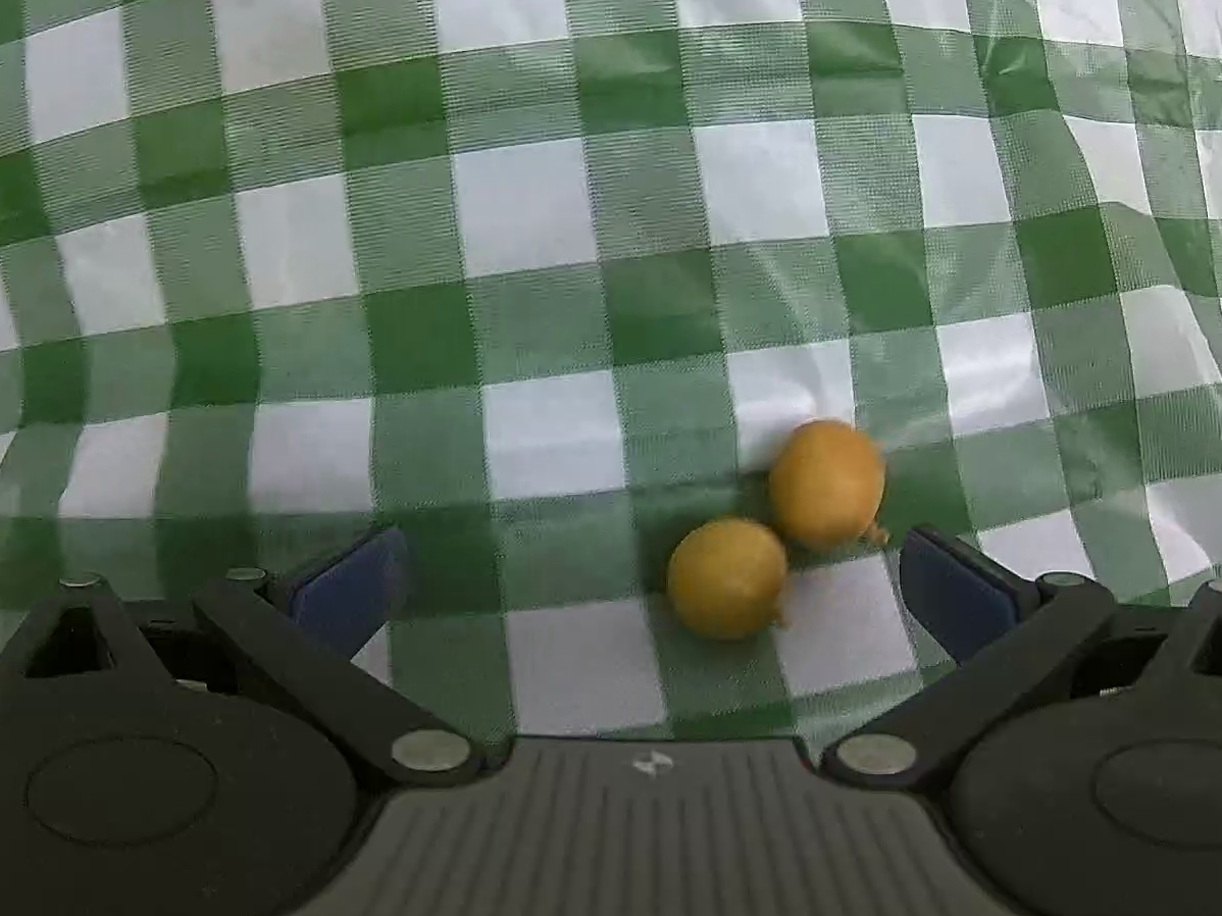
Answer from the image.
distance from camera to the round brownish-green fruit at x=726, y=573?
15.8 centimetres
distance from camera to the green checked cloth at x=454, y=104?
17.7 centimetres
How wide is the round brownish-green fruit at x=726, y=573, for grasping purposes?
2.6 centimetres
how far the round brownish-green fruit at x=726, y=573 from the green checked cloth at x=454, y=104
12.8 centimetres
